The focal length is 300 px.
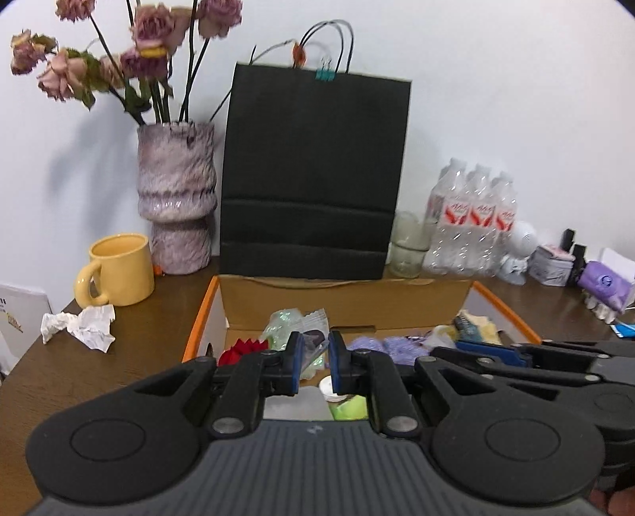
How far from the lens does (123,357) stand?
0.27 metres

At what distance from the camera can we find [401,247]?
0.52 m

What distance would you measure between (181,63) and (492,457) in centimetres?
60.8

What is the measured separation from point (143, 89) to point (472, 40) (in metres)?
0.61

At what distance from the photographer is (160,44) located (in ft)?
0.76

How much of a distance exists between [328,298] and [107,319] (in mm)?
276

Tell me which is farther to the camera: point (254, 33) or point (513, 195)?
point (513, 195)

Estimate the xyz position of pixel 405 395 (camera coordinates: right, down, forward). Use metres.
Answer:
(0.024, 0.035, 0.072)

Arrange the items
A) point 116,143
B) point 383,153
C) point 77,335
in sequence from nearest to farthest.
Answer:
point 77,335
point 383,153
point 116,143

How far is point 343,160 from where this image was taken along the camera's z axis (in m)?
0.40

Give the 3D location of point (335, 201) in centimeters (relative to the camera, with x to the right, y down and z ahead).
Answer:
(2.8, -9.2, 41.8)

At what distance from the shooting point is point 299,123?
376 mm

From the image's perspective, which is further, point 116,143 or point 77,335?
point 116,143

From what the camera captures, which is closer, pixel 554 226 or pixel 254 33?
pixel 254 33

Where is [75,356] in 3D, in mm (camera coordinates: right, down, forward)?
(-278, 105, 246)

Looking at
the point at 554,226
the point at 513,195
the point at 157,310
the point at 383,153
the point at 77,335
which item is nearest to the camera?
the point at 77,335

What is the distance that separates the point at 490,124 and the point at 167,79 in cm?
58.2

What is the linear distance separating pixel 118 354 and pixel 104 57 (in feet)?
1.42

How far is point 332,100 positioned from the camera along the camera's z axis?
36.7 centimetres

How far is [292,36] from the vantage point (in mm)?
401

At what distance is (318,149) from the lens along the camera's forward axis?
39.1 cm

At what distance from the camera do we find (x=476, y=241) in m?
0.53

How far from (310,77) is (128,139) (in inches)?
14.43
